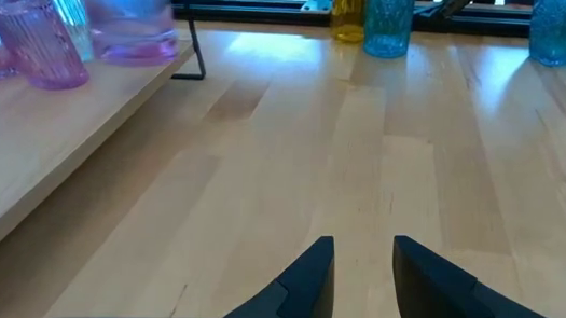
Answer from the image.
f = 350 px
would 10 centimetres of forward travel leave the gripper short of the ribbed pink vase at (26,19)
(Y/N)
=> Y
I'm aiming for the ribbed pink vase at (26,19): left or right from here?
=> Hmm, left.
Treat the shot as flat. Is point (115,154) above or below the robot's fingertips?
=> Point (115,154) appears above the robot's fingertips in the shot.
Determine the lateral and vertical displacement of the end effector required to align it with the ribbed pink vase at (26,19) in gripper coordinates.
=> Shift 25.7 centimetres left and 8.9 centimetres up.
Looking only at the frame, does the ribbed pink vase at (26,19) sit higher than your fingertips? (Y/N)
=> Y.
